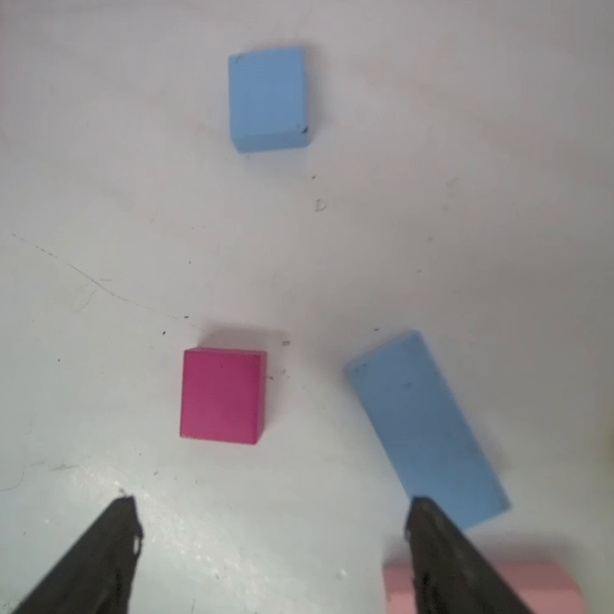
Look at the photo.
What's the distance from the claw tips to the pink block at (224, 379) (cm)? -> 5.5 centimetres.
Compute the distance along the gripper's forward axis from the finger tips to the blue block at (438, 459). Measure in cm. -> 3.6 centimetres.
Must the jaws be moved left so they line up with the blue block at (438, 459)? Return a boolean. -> False
